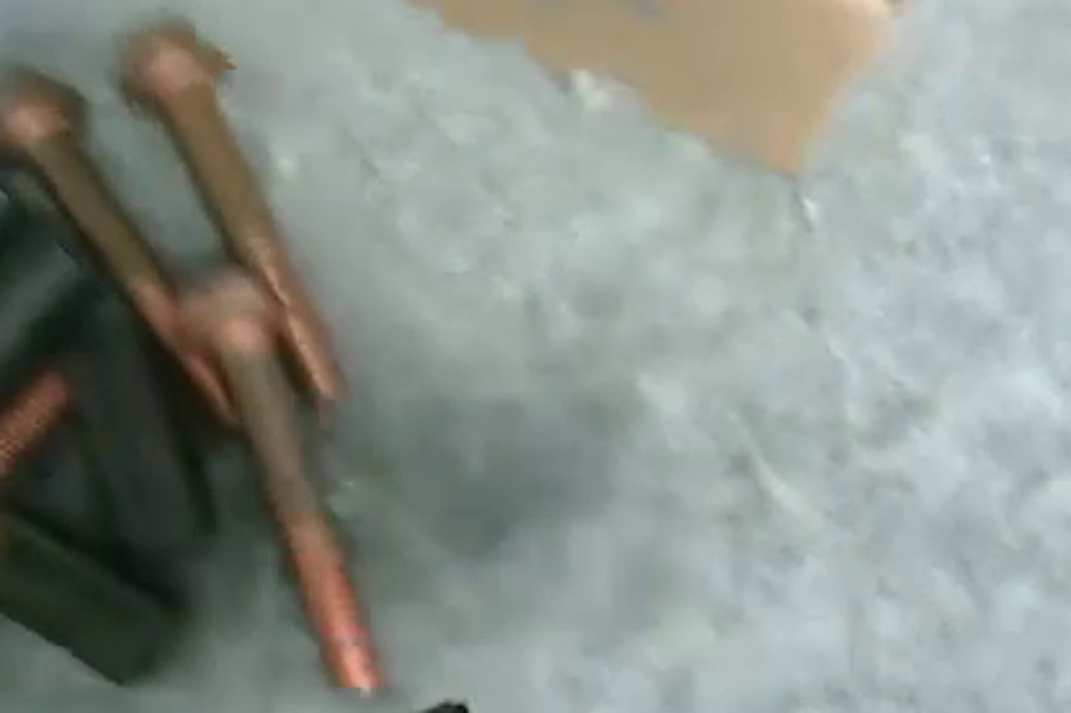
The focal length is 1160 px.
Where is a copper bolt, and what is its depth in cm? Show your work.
Location: (230, 315)
Edges: (215, 279), (382, 684)
Apparent size = √((382 − 215)² + (684 − 279)²) = 438 px
Real size ≈ 7.7 cm
Distance from the camera = focal length × real size / apparent size = 1160 × 7.7 / 438 = 20.4 cm
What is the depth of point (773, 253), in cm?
22.5
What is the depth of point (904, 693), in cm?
21.0
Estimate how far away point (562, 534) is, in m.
0.212
